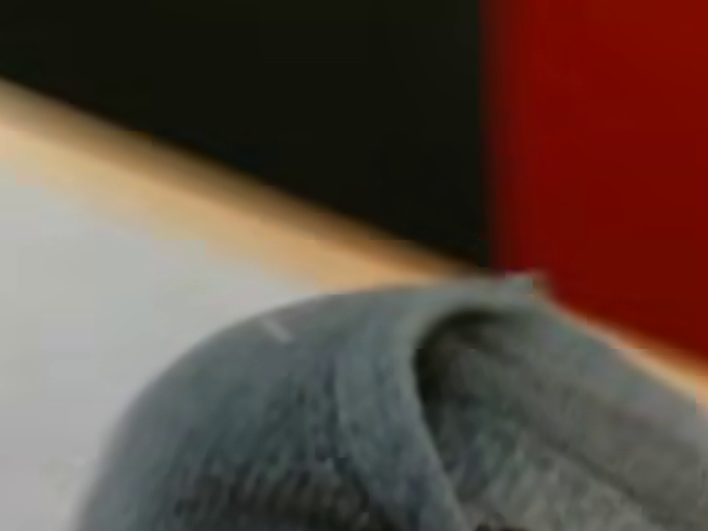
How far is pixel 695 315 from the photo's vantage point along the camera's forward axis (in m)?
0.80

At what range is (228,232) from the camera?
0.48 m

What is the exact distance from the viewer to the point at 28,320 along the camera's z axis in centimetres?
42.8

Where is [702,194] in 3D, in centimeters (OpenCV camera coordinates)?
(25.0, -5.1, 74.6)

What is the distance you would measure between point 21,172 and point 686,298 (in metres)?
0.52

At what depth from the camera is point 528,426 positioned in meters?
0.14

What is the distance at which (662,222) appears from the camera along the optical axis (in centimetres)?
76.9

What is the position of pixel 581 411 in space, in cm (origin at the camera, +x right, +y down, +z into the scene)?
(3.1, 2.0, 14.0)

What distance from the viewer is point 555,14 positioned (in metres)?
0.70

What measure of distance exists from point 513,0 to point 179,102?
234 millimetres

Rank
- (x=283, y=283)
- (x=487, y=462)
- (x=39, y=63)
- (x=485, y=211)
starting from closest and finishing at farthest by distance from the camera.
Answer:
1. (x=487, y=462)
2. (x=283, y=283)
3. (x=39, y=63)
4. (x=485, y=211)

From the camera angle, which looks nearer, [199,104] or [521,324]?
[521,324]

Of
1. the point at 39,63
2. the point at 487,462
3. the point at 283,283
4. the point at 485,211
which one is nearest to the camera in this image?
the point at 487,462

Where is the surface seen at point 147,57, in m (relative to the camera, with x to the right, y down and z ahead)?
(-0.137, -0.138, 0.709)

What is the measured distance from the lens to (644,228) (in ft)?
2.55

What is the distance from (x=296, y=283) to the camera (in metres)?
0.47

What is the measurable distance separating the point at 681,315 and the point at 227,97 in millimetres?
385

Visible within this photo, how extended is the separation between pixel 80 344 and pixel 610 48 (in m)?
0.43

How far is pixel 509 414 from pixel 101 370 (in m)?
0.31

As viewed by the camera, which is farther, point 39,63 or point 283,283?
point 39,63

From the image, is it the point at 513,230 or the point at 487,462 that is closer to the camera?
the point at 487,462

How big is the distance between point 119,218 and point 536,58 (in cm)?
35.9

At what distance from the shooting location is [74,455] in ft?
1.29
